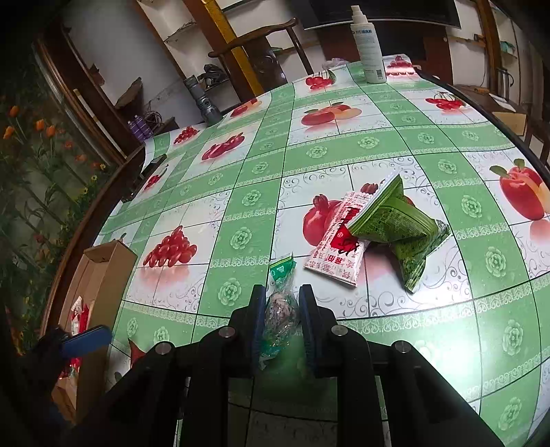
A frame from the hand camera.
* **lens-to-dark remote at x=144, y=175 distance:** 45.2 cm
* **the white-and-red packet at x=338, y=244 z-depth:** 12.6 cm
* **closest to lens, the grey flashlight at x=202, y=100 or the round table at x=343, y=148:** The round table
